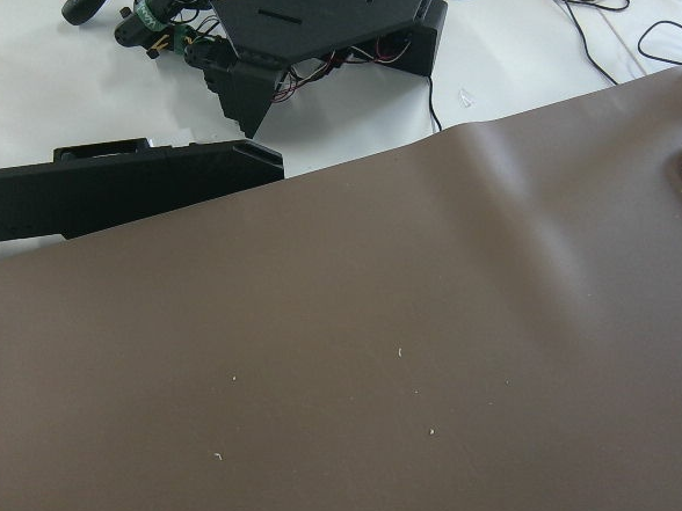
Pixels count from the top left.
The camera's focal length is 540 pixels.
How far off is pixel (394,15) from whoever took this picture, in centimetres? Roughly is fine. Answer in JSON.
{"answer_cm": 61}

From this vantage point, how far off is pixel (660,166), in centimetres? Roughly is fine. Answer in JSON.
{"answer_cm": 58}

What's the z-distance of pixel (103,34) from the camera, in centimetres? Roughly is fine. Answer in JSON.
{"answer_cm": 75}

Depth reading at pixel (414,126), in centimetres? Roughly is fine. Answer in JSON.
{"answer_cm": 72}

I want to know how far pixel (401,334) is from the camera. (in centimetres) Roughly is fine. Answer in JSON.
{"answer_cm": 49}

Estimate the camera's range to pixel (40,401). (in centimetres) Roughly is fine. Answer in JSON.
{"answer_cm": 45}

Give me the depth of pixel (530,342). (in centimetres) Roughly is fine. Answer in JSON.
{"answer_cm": 49}

